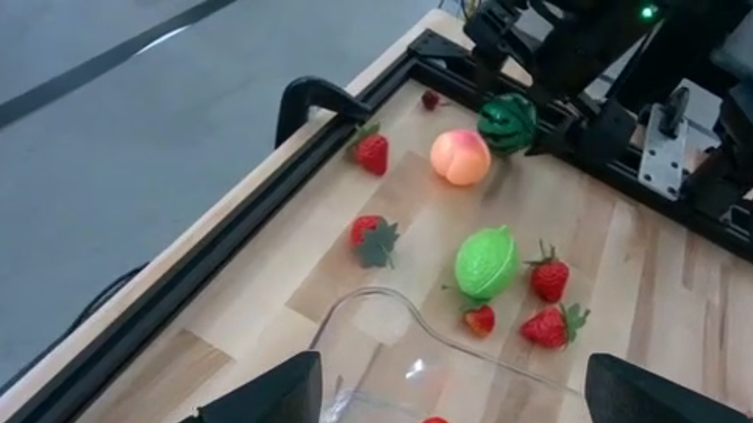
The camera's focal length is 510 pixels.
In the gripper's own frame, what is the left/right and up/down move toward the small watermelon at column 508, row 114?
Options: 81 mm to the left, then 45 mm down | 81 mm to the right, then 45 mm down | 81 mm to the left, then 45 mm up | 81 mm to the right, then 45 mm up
81 mm to the right, then 45 mm up

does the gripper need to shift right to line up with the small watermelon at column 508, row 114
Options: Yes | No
Yes

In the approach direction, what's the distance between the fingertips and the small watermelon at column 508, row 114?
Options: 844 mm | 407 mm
407 mm

